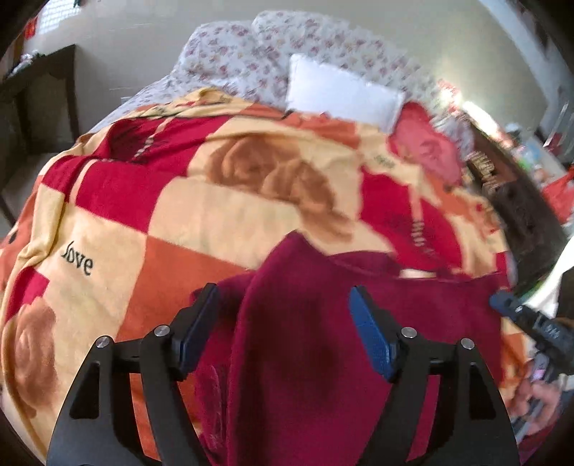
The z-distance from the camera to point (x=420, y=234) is 348 millimeters.
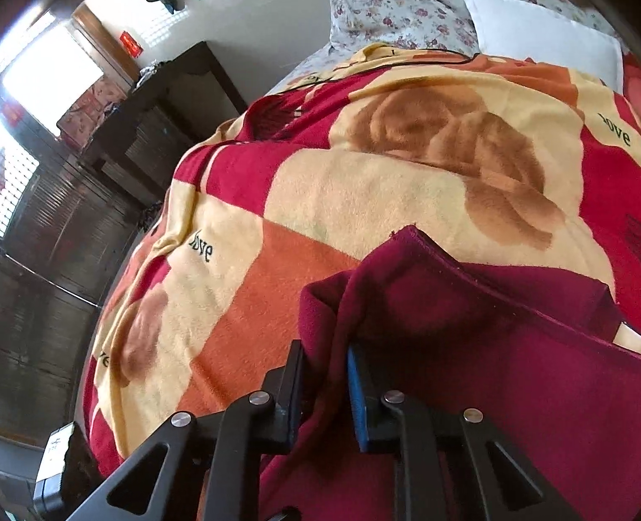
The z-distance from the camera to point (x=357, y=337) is 109 millimeters.
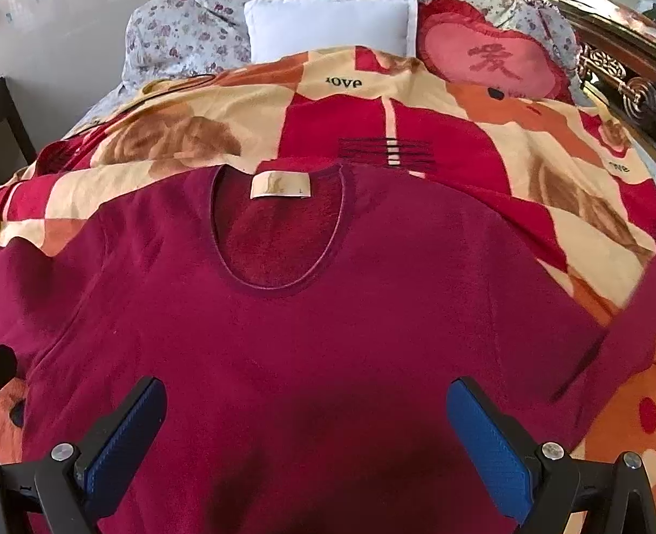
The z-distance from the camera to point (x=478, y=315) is 194 millimeters.
